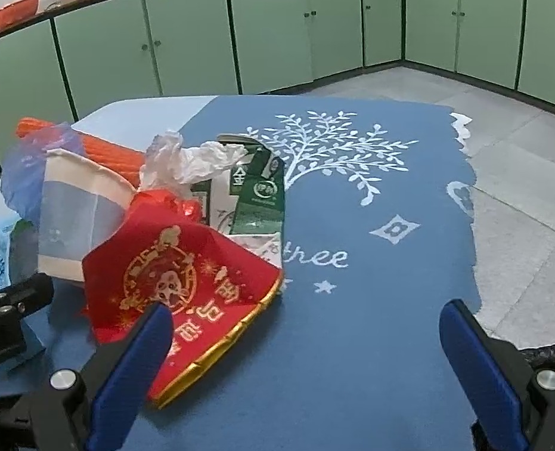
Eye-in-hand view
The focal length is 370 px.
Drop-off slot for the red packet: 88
<question>I'm wondering how far the point at column 492, row 136 is from the green carton at pixel column 259, row 193. [inches]</question>
<answer>60.5</answer>
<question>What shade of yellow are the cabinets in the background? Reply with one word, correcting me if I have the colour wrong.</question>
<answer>Green</answer>
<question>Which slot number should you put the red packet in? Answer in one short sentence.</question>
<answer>The red packet should go in slot 88.</answer>
<question>Find the distance between the point at column 66, row 262 and the point at column 419, row 441. [inches]</question>
<answer>7.9</answer>
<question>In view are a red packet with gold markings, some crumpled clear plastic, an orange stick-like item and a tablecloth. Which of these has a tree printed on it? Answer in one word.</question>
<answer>Tablecloth</answer>
<question>Looking at this photo, what's the depth of the green carton at pixel column 259, row 193? [inches]</question>
<answer>10.1</answer>
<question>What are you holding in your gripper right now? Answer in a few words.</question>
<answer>Nothing, the gripper is open</answer>
